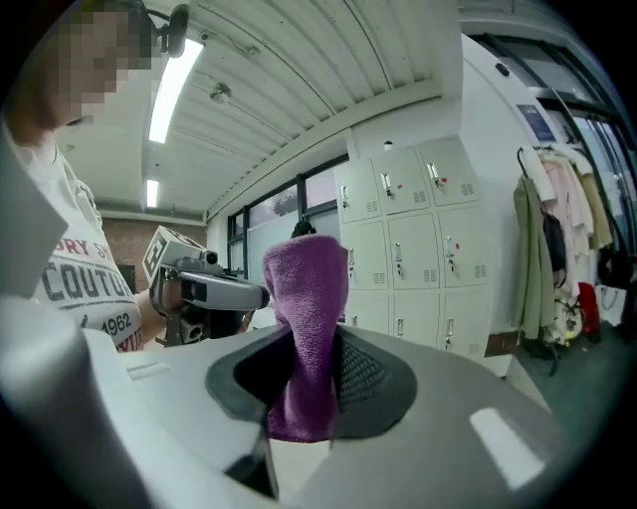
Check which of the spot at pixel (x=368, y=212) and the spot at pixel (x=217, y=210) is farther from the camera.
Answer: the spot at pixel (x=217, y=210)
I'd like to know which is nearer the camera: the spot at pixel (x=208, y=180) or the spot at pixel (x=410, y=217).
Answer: the spot at pixel (x=410, y=217)
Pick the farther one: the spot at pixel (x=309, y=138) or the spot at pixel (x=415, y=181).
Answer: the spot at pixel (x=309, y=138)
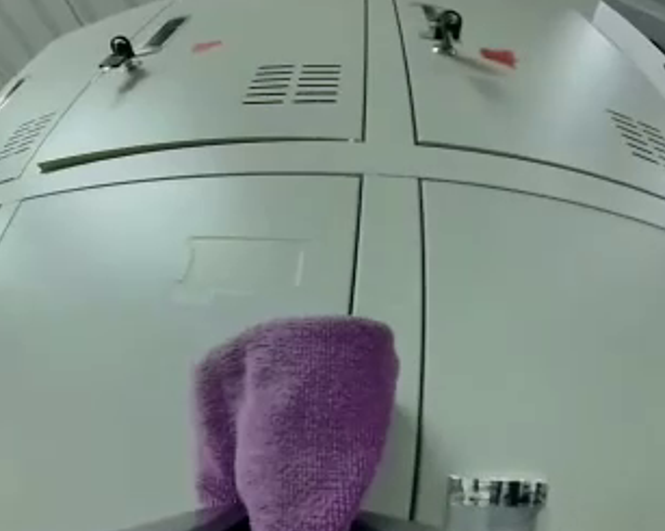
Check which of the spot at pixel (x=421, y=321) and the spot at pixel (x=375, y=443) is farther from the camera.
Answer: the spot at pixel (x=421, y=321)
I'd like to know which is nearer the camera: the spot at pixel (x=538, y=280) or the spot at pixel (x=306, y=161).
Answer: the spot at pixel (x=538, y=280)
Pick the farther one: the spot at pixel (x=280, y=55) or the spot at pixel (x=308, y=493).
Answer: the spot at pixel (x=280, y=55)
